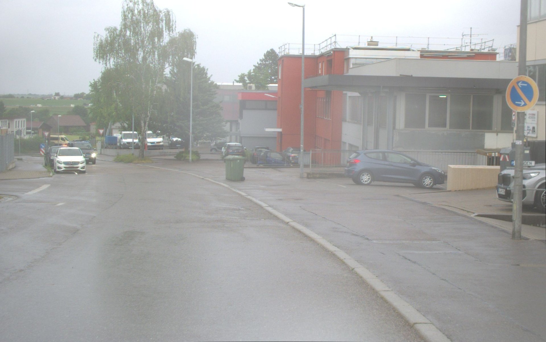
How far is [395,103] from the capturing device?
56.1 m

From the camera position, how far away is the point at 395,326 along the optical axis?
8.67 meters

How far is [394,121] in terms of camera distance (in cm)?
5603

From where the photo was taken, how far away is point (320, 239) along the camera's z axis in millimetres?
16361

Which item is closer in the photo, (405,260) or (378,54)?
(405,260)

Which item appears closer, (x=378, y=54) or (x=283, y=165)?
(x=283, y=165)

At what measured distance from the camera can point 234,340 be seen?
7994mm

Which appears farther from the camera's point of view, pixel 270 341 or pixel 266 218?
pixel 266 218

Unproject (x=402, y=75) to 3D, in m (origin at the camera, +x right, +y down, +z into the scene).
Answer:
(7.21, -5.02, 53.51)

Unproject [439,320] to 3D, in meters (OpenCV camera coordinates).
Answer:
(1.49, 1.34, 8.62)

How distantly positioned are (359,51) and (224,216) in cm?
5039

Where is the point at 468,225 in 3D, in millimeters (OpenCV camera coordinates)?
(3830, 1102, 18884)

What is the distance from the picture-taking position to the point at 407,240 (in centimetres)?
1616

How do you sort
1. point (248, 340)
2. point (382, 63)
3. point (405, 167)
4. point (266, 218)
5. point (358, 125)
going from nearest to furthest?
point (248, 340) → point (266, 218) → point (405, 167) → point (382, 63) → point (358, 125)

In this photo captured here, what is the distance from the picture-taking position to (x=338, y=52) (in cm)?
7800

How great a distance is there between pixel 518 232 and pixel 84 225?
28.4ft

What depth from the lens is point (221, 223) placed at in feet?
65.8

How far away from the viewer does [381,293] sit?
1048cm

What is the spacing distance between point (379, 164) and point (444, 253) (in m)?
24.4

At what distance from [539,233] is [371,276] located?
21.8ft

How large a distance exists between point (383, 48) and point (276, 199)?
4856cm

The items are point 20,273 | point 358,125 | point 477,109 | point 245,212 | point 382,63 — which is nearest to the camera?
point 20,273

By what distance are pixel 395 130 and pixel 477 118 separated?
4877 millimetres
